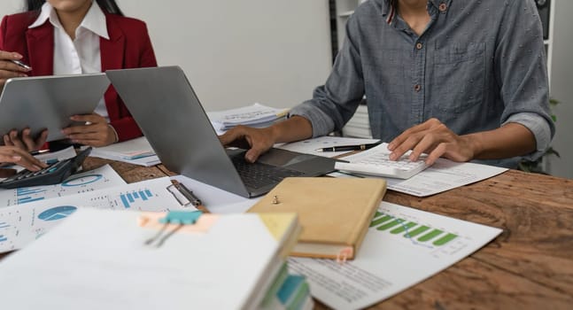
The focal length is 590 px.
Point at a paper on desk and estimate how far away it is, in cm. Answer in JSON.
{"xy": [437, 178], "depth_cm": 82.5}
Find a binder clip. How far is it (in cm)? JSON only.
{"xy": [172, 221], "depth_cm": 51.6}
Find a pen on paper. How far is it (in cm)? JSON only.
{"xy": [349, 147], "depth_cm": 104.5}
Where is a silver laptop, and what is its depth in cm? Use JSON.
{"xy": [199, 137], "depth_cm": 81.5}
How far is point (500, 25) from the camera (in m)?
1.100
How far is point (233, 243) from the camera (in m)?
0.487
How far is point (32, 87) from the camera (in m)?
0.981
